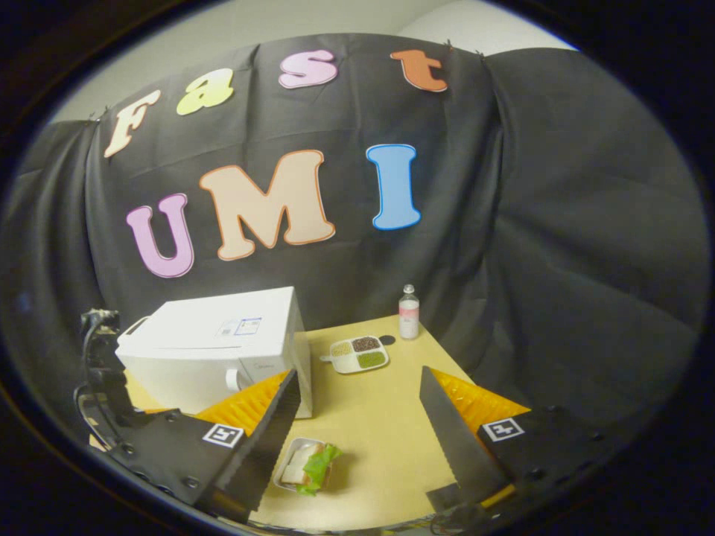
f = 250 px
The camera sees the surface at x=237, y=339 at a depth of 383 millimetres.
The z-distance from the camera to the surface at x=473, y=153 is 683 millimetres.
The estimated distance from the surface at x=177, y=397 to the surface at x=217, y=268 is 459 millimetres.
